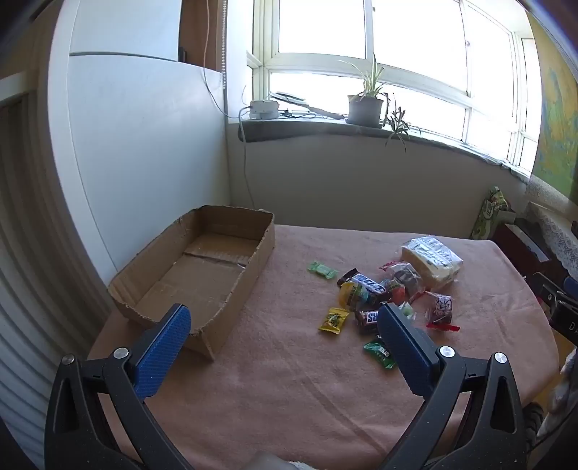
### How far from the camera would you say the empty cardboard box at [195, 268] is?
Around 13.9in.

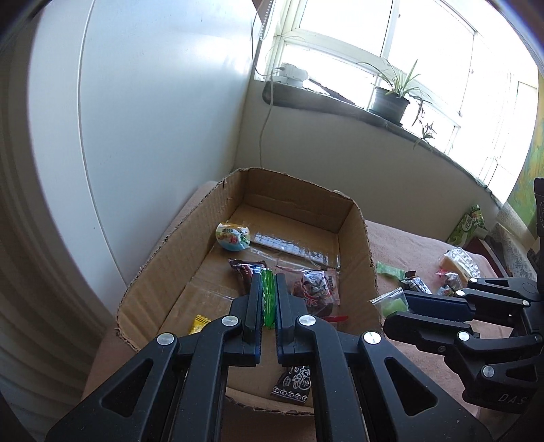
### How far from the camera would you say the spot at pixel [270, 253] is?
Around 9.7in.

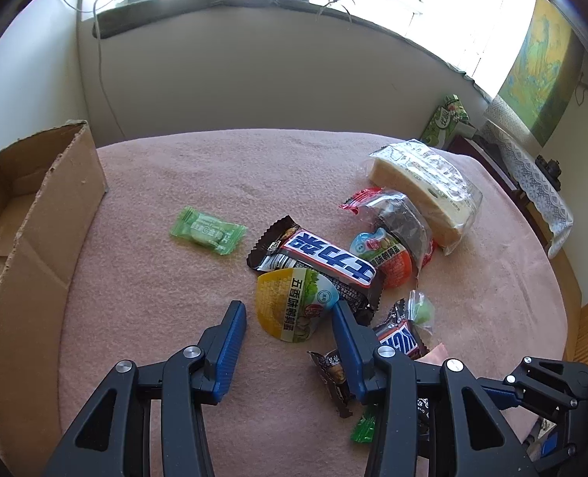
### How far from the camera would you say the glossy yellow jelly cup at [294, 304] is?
Around 4.5in.

